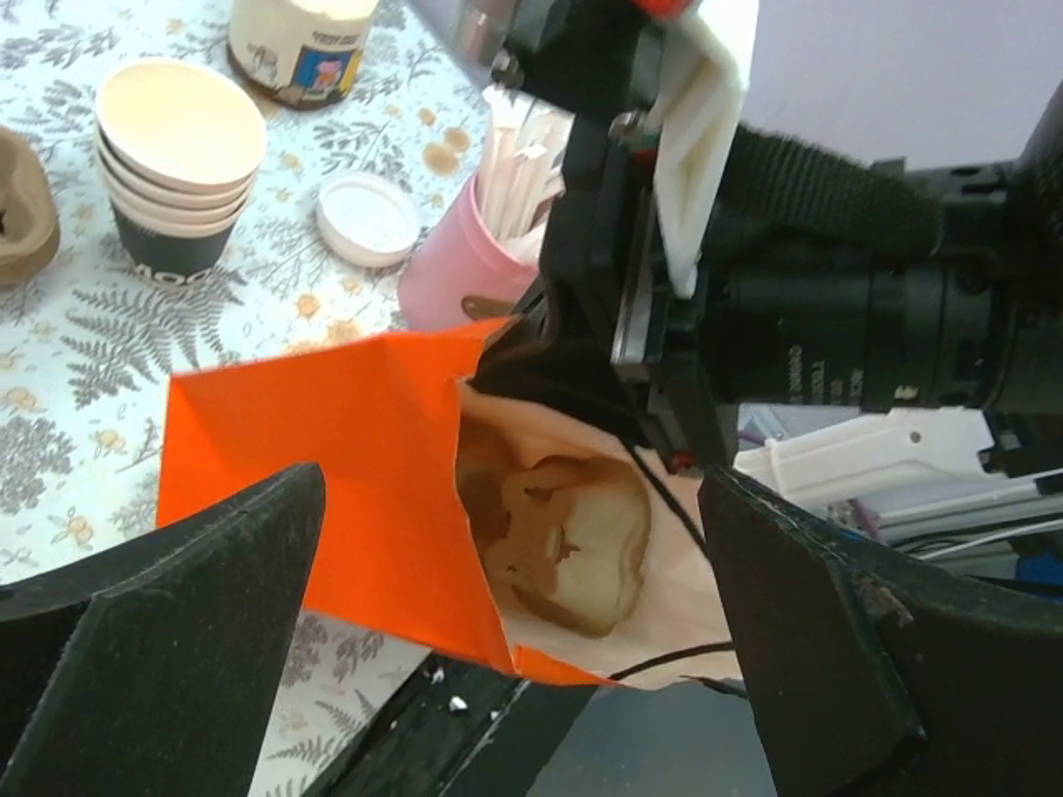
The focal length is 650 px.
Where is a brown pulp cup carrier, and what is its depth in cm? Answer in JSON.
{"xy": [27, 208], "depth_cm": 40.7}
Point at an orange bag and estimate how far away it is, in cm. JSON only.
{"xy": [367, 410], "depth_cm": 23.5}
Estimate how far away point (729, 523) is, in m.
0.131
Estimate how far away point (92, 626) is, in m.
0.069
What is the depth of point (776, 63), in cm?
58.0
